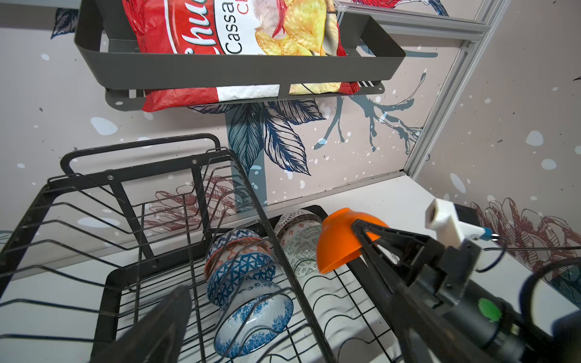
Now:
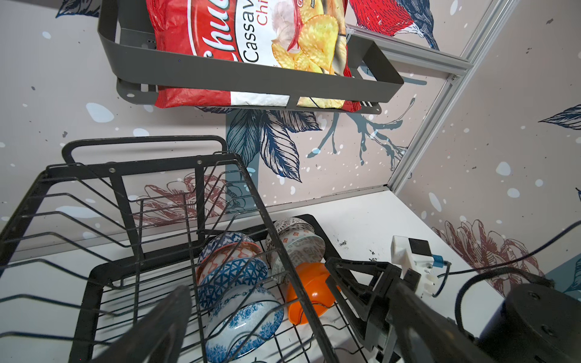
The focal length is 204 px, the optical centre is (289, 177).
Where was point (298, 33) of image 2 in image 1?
[282, 17]
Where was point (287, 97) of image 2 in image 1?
[277, 86]
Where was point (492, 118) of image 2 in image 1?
[517, 83]
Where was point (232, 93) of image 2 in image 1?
[219, 89]
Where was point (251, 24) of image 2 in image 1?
[231, 15]
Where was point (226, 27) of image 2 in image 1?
[206, 21]
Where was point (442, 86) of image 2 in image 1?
[456, 56]
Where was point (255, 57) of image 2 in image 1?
[238, 48]
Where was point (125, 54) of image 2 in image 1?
[105, 62]
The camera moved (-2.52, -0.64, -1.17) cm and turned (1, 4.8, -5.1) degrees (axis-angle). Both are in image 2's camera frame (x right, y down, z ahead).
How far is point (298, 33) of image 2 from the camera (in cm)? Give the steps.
Match in image 1: (282, 17)
Lens distortion: small, but non-square pixels can throw off triangulation
Estimated depth ≈ 27.6 cm
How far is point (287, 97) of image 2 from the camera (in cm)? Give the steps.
Match in image 1: (277, 86)
Lens distortion: small, but non-square pixels can throw off triangulation
Estimated depth ≈ 27.7 cm
